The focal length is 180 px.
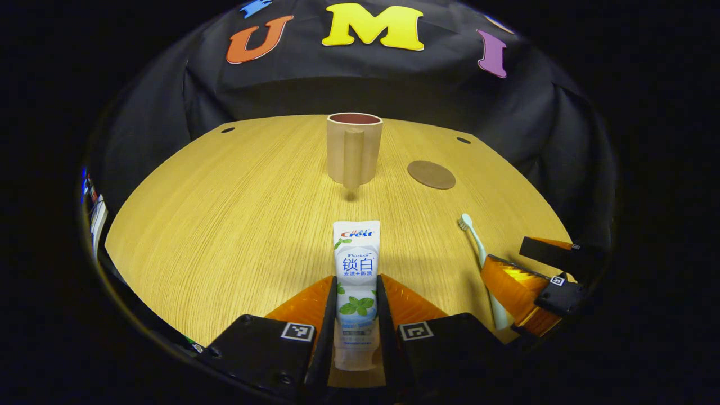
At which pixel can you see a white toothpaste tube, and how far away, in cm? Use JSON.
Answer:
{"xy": [356, 276], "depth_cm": 12.7}

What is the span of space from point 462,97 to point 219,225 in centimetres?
80.2

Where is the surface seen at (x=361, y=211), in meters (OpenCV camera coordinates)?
(0.005, 0.007, 0.221)

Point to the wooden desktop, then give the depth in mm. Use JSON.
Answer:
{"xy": [236, 203], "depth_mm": 212}

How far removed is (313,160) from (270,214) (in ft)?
0.49

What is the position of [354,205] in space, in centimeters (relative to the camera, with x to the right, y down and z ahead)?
(-0.5, -0.2, 22.9)

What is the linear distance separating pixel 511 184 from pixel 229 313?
56.0cm

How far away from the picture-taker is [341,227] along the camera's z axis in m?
0.14

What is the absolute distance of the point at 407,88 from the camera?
0.48 meters

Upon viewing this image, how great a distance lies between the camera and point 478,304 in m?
0.13

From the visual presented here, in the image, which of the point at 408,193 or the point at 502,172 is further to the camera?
the point at 502,172

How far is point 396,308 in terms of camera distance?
0.306ft

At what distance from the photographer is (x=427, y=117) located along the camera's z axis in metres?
0.56

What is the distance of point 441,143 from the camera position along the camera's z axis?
0.43 m

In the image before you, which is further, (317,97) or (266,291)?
(317,97)

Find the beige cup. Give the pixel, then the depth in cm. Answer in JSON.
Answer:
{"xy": [354, 148], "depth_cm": 18.6}

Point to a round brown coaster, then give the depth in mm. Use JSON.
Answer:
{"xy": [431, 175], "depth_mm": 292}

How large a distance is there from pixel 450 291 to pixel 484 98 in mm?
750

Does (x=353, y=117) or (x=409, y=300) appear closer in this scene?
(x=409, y=300)

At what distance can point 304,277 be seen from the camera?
154 mm

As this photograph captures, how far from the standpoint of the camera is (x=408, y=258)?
0.577 ft

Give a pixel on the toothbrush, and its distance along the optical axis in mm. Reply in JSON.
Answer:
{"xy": [467, 220], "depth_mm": 205}
